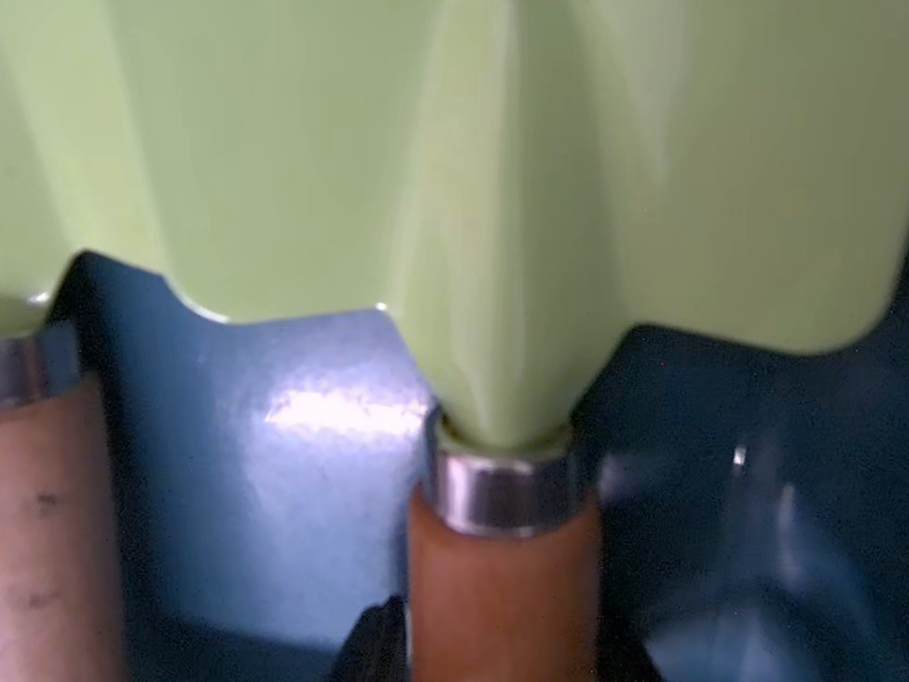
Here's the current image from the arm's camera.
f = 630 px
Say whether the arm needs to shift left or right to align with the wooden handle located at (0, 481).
left

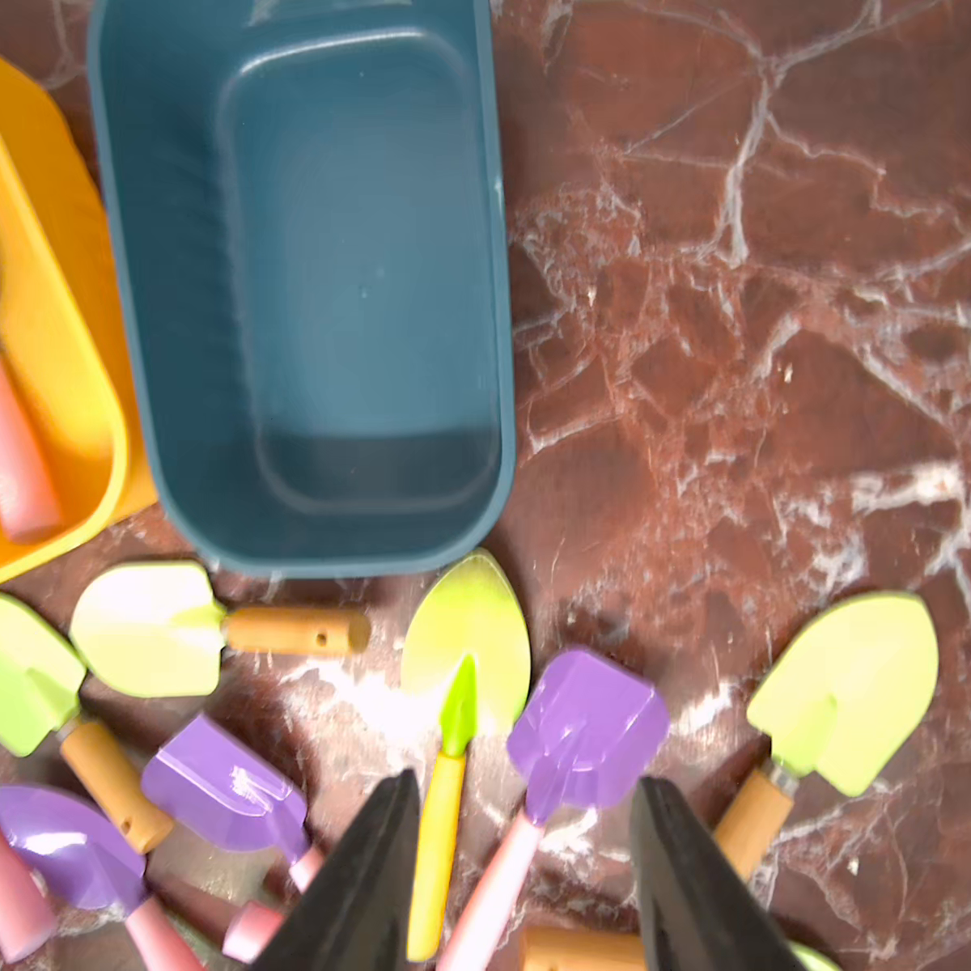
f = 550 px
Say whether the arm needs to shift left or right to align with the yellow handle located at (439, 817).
left

